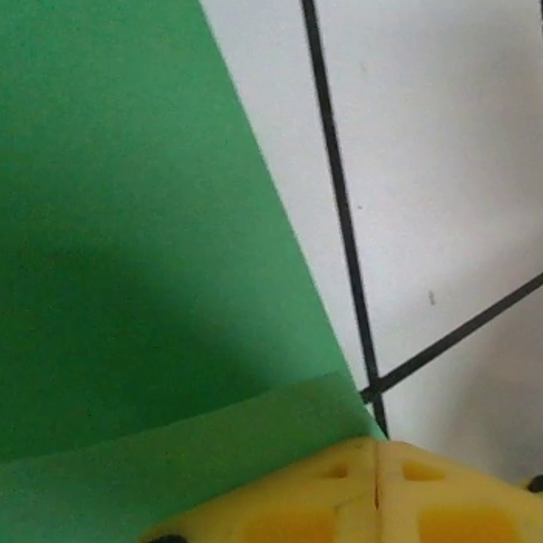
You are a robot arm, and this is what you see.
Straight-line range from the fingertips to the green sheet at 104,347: 4 centimeters.
